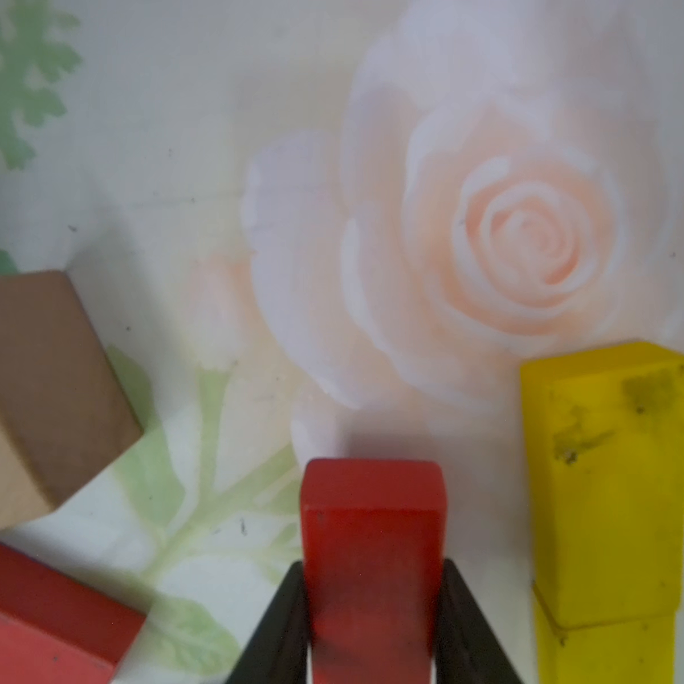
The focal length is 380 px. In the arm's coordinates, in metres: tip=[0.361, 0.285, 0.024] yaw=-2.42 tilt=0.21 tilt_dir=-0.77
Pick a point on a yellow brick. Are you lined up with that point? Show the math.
Yellow brick: pixel (609, 473)
Going straight down, the gripper lands at: (373, 576)
Offset right in the picture: about 0.051 m
Offset up in the picture: about 0.029 m
Picture right, in the arm's axes = (cos(yaw), sin(yaw)) = (cos(-2.42), sin(-2.42)) = (-0.751, -0.661)
Picture up, in the arm's axes = (-sin(yaw), cos(yaw)) = (0.661, -0.751)
Move = offset right * picture right + offset up * picture up = 0.051 * (-0.751, -0.661) + 0.029 * (0.661, -0.751) = (-0.019, -0.055) m
New position = tip + move = (0.361, 0.285) + (-0.019, -0.055) = (0.342, 0.230) m
Distance to move = sqrt((-0.019)^2 + (-0.055)^2) = 0.058 m
Lined up (within 0.02 m)? 0.058 >= 0.02, so no
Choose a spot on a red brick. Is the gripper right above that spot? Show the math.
Red brick: pixel (373, 514)
Going straight down, the gripper lands at: (373, 576)
Offset right in the picture: about 0.000 m
Offset up in the picture: about 0.025 m
Picture right, in the arm's axes = (cos(yaw), sin(yaw)) = (cos(-2.42), sin(-2.42)) = (-0.751, -0.661)
Picture up, in the arm's axes = (-sin(yaw), cos(yaw)) = (0.661, -0.751)
Move = offset right * picture right + offset up * picture up = 0.000 * (-0.751, -0.661) + 0.025 * (0.661, -0.751) = (0.017, -0.019) m
New position = tip + move = (0.361, 0.285) + (0.017, -0.019) = (0.378, 0.266) m
Distance to move = sqrt(0.017^2 + (-0.019)^2) = 0.025 m
Lined up (within 0.02 m)? 0.025 >= 0.02, so no
